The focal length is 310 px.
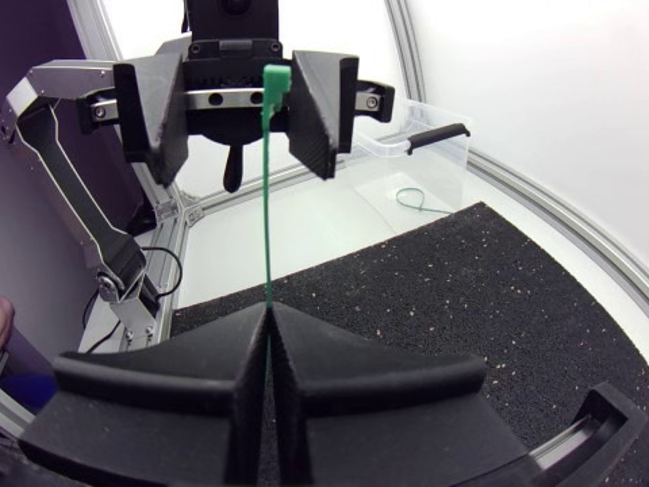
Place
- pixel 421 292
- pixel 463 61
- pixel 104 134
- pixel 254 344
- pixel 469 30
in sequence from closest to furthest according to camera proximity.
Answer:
1. pixel 254 344
2. pixel 421 292
3. pixel 469 30
4. pixel 463 61
5. pixel 104 134

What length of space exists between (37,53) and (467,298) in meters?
2.556

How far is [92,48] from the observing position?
0.436 m

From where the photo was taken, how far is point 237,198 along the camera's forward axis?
2.504 ft

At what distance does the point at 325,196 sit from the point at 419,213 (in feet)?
0.756

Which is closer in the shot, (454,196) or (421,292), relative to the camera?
(421,292)

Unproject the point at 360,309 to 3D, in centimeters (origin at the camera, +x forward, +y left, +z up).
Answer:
(40.3, -4.9, -8.7)

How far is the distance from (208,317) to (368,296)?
24.2cm

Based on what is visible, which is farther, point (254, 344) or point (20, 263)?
point (20, 263)

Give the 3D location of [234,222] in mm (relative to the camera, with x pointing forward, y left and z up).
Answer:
(693, 208, 48)

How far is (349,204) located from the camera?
64.5 centimetres

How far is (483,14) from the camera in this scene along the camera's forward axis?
409 millimetres

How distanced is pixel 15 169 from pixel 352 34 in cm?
176.3

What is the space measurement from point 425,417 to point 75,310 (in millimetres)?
1998

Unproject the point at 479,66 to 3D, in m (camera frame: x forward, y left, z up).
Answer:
(0.512, -0.345, 0.358)

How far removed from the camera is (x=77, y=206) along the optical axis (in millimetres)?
303

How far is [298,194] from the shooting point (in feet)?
2.416

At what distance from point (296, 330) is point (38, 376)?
3.791 ft

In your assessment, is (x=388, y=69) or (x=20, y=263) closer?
(x=388, y=69)

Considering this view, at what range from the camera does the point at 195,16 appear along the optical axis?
115 millimetres

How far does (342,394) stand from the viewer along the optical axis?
40 mm

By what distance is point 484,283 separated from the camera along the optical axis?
0.384 m

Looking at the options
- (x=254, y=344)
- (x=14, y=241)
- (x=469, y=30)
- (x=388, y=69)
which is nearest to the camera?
(x=254, y=344)
